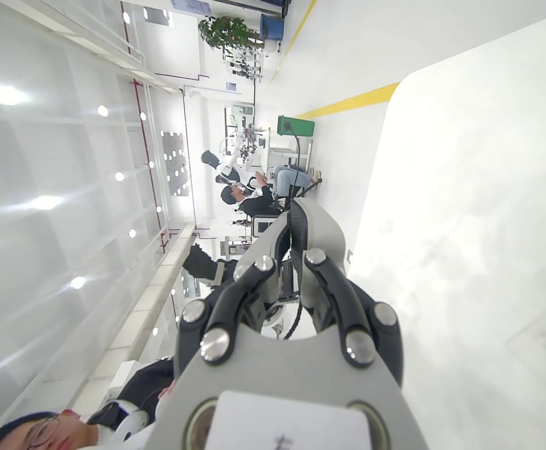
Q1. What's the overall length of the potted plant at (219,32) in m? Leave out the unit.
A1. 1.15

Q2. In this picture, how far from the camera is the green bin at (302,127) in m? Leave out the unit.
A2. 2.51

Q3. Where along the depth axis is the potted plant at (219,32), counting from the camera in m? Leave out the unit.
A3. 4.06

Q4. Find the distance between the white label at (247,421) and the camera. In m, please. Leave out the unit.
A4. 0.04

